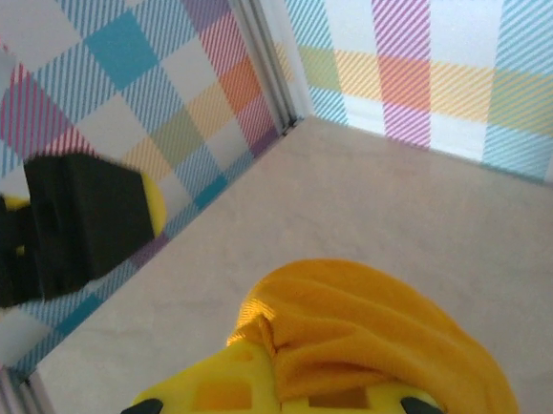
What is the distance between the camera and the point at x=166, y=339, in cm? 56 centimeters or so.
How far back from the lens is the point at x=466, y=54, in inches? Somewhere near 20 inches.
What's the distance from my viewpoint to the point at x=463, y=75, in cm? Around 52 centimeters.
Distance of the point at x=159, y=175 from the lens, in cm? It's about 71 centimeters away.
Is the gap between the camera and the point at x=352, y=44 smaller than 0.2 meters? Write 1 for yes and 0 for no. 0
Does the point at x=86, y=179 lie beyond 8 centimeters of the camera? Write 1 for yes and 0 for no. 1
